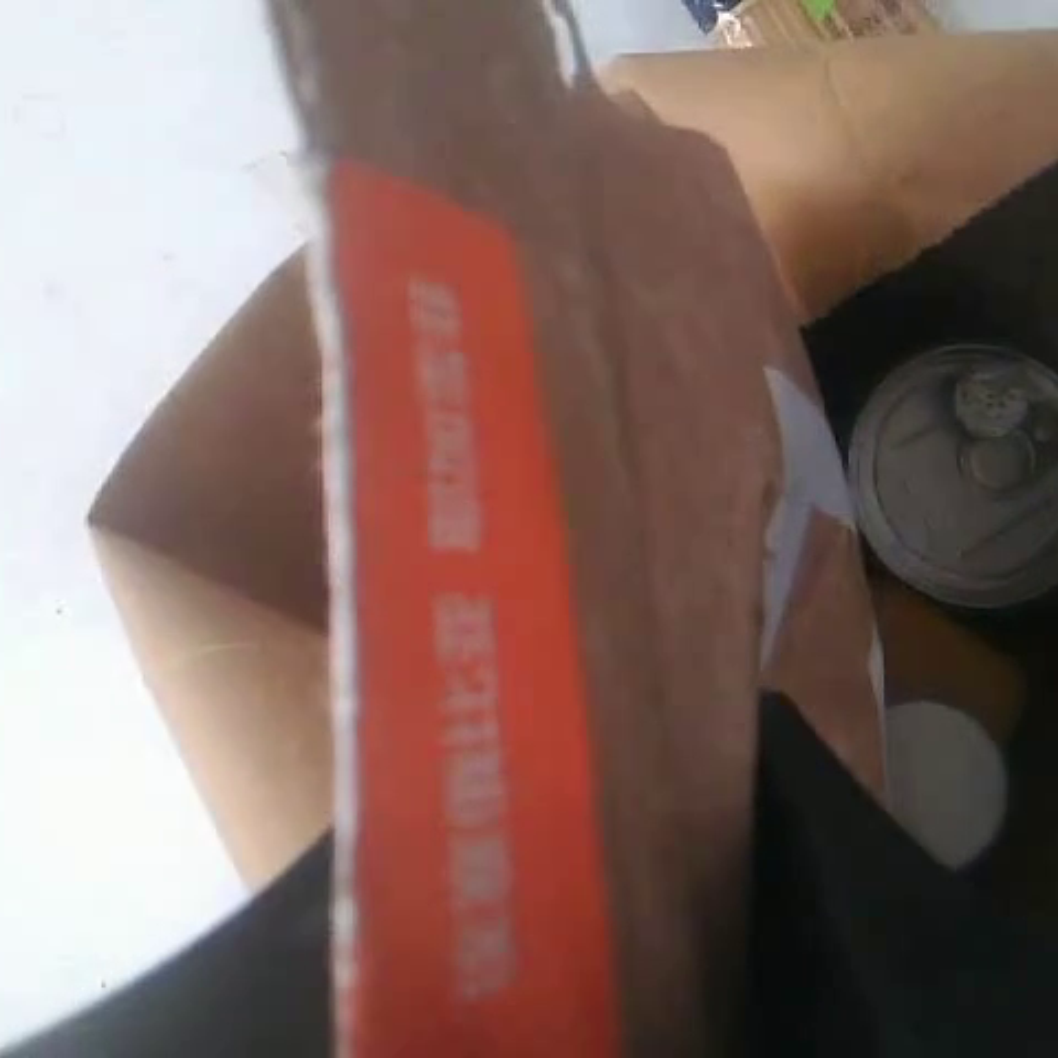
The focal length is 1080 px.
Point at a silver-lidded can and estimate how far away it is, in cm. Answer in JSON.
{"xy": [979, 457], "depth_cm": 27.9}
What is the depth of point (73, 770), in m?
0.38
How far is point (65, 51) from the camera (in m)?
0.41
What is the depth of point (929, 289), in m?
0.30
